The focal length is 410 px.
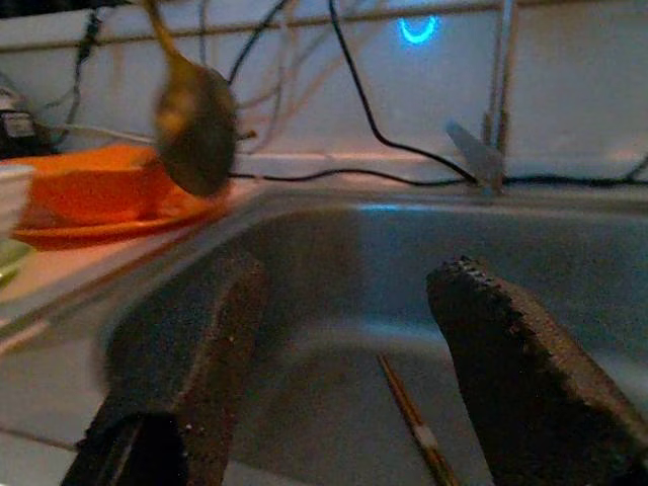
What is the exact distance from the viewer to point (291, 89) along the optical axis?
0.516 m

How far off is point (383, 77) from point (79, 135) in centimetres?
49.1

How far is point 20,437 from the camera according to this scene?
14.4cm

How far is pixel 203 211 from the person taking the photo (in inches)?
16.00

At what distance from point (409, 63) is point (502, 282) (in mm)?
447

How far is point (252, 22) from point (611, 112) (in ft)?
1.387

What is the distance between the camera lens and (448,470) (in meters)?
0.326

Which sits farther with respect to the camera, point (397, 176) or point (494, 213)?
point (397, 176)

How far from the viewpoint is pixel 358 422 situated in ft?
1.234

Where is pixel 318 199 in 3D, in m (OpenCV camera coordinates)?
(-0.004, -0.047, 0.465)

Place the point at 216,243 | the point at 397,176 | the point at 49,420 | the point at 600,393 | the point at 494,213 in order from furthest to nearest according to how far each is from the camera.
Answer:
the point at 397,176 → the point at 494,213 → the point at 216,243 → the point at 49,420 → the point at 600,393

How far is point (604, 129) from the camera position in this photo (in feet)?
1.448

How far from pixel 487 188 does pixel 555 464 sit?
415 mm

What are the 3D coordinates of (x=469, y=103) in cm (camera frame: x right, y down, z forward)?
(16.9, -15.7, 46.3)

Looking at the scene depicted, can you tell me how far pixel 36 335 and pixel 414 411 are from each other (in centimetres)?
31.2

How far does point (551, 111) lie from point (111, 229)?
1.535 ft

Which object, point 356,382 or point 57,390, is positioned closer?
point 57,390

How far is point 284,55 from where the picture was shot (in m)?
0.501

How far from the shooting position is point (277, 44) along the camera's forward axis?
49.7 cm

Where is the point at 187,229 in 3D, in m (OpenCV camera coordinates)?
(-0.124, -0.011, 0.379)

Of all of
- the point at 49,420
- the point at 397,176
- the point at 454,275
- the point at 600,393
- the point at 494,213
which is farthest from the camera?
the point at 397,176

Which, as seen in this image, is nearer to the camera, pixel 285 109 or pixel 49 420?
pixel 49 420

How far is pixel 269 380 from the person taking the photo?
414 millimetres
